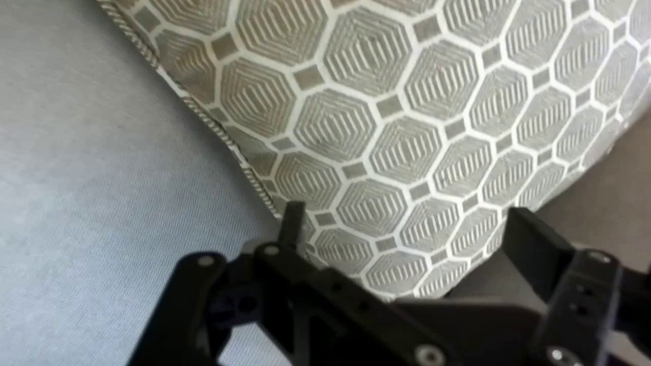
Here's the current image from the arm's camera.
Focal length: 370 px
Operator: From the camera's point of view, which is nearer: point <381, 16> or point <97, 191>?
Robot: Point <381, 16>, I think.
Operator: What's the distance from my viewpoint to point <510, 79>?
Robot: 23.7 centimetres.
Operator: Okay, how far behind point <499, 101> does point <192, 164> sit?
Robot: Point <192, 164> is farther by 5.5 centimetres.
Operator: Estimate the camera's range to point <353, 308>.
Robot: Close to 8.4 centimetres.
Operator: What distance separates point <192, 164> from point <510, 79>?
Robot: I get 23.7 centimetres.
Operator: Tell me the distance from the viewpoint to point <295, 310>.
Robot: Around 9.7 centimetres.
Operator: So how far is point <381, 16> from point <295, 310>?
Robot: Just about 16.0 centimetres.
